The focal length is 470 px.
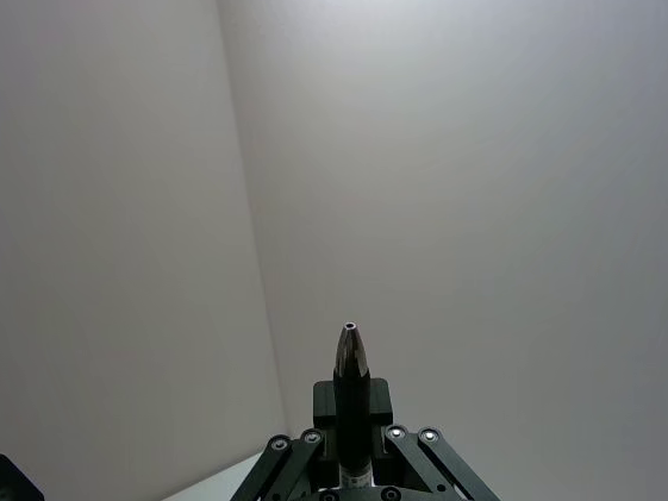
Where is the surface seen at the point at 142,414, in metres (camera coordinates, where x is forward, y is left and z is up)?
(0.791, 0.324, -0.278)

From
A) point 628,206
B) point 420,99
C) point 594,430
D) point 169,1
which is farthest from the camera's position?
point 169,1

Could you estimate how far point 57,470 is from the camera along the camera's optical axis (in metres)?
0.718

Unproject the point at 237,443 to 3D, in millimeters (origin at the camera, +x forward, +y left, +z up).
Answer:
(899, 185, -372)

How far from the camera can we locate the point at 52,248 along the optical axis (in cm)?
69.9

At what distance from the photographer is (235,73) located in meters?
0.886

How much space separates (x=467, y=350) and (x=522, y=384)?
0.079m

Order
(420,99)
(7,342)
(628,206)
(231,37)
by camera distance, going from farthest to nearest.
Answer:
1. (231,37)
2. (7,342)
3. (420,99)
4. (628,206)

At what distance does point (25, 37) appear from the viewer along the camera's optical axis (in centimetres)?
66.8

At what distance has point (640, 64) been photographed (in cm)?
41.1

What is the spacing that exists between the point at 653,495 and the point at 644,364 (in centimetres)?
13.8

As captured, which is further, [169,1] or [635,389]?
[169,1]

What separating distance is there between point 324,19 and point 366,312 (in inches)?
17.41

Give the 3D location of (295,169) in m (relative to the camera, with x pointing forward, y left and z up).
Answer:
(0.803, 0.065, 0.138)

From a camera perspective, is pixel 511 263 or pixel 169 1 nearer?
pixel 511 263

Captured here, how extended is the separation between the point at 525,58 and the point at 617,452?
42.5 centimetres

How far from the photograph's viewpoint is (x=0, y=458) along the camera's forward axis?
0.781ft

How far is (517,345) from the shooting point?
0.552 metres

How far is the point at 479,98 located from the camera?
0.532 m

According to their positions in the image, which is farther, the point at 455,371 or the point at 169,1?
the point at 169,1

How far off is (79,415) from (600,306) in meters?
0.748

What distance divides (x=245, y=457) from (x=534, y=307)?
648mm

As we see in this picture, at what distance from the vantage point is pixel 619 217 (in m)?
0.446
